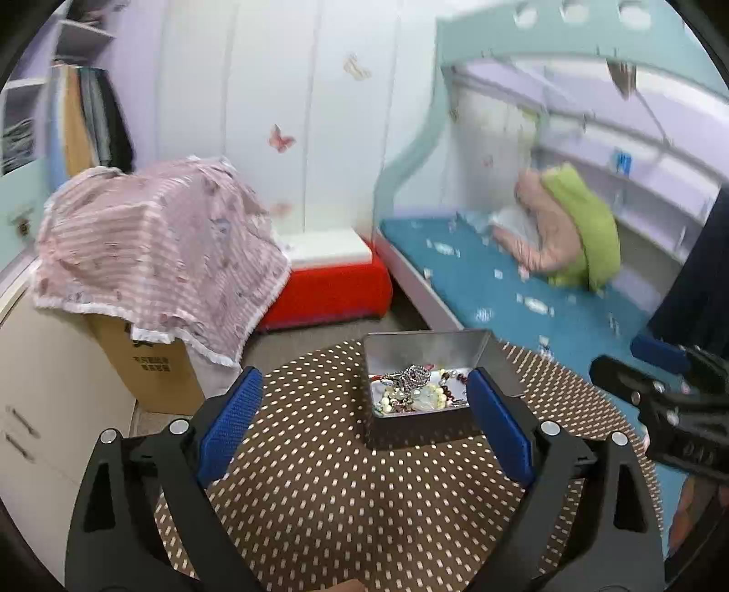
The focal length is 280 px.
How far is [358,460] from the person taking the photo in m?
0.22

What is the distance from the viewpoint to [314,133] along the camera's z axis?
1.15 metres

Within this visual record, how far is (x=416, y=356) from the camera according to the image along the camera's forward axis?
296 mm

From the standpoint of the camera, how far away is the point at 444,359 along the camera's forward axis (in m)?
0.31

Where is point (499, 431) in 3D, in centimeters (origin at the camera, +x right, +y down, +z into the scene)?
(4.5, 4.6, 7.7)

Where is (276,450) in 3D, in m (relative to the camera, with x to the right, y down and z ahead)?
(-0.082, 0.147, 0.224)

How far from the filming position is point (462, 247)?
1.30m

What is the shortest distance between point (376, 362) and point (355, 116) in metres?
1.27

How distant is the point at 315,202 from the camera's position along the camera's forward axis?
1.36m

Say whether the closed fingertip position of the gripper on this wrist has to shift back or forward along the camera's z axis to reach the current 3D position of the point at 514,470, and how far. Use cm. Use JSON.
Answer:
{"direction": "back", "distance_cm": 6.8}

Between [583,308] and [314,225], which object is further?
[314,225]

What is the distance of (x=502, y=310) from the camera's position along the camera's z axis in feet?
2.96

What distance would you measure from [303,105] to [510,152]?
51.70 inches

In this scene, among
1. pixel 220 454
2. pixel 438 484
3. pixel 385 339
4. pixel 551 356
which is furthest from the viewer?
pixel 551 356

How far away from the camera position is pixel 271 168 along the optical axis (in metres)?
1.19

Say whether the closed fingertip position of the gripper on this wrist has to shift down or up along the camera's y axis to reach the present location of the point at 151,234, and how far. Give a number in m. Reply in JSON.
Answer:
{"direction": "up", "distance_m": 0.167}

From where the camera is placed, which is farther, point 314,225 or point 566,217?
point 314,225

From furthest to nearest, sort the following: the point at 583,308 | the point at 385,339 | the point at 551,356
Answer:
1. the point at 583,308
2. the point at 551,356
3. the point at 385,339

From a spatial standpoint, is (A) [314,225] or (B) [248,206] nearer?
(B) [248,206]

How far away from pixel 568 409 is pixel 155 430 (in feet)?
4.17

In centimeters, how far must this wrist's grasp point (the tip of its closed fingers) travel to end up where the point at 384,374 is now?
17.4

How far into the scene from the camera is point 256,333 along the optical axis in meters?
1.31

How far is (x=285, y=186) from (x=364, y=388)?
124.9 centimetres

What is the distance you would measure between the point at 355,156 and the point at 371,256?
0.52 meters

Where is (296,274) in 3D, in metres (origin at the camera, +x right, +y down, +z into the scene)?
(-0.289, -0.080, 1.163)

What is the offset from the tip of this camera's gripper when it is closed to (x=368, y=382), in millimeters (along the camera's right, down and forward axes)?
(4, 39, 92)

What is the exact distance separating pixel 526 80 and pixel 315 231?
5.447 feet
